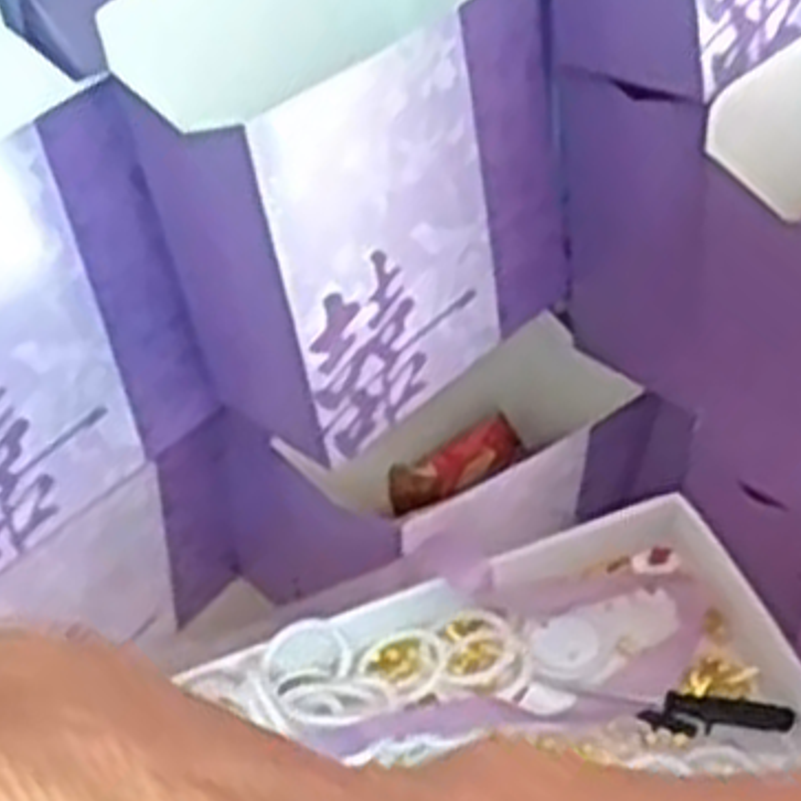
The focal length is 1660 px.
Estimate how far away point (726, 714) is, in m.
0.57
